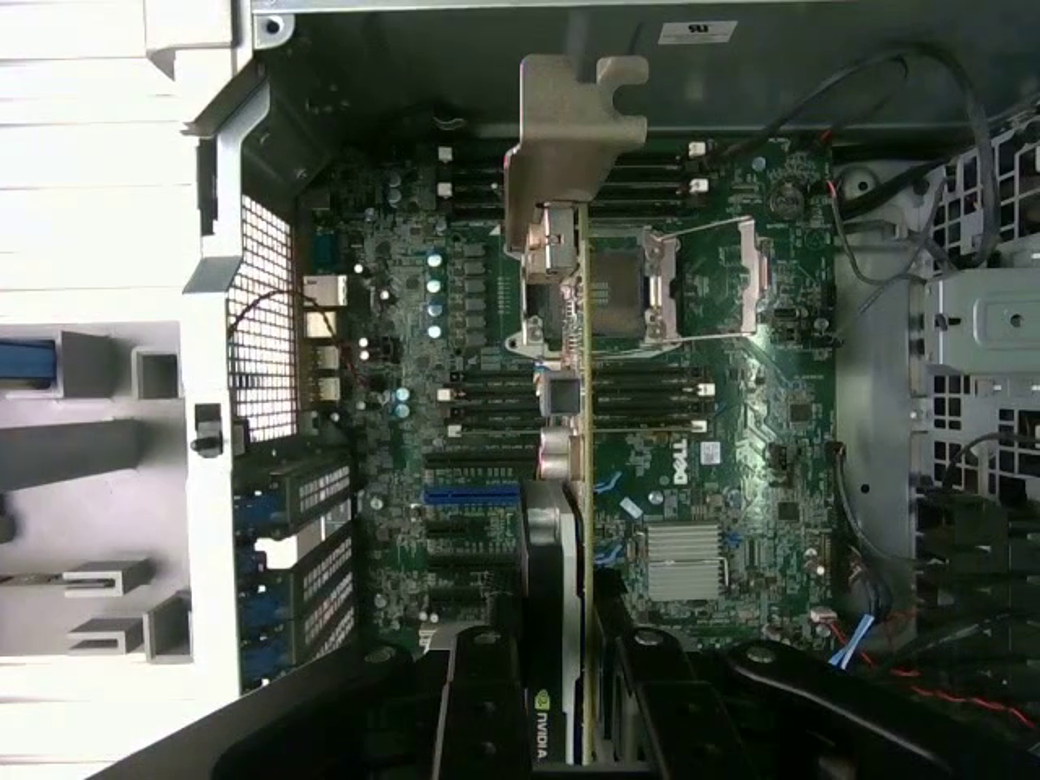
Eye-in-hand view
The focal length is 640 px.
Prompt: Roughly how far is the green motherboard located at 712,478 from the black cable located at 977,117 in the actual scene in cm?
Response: 22.1 centimeters.

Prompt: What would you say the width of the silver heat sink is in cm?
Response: 4.8 centimeters.

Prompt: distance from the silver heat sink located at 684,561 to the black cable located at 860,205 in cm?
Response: 24.2 centimeters.

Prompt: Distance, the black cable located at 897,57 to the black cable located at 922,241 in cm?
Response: 14.0 centimeters.

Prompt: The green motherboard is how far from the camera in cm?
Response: 38.0 centimeters.

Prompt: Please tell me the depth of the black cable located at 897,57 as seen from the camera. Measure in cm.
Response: 27.9 centimeters.

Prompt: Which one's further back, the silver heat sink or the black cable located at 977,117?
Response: The silver heat sink.

